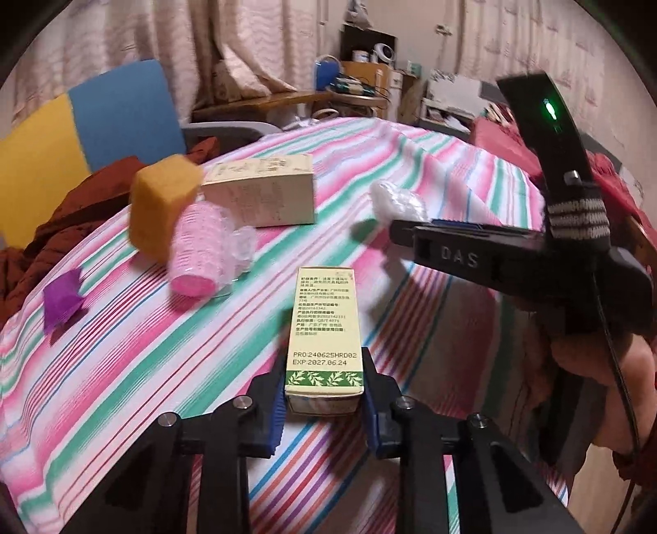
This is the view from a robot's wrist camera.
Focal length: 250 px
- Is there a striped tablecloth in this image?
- yes
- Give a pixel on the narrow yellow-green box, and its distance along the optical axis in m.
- x=326, y=324, 0.110 m
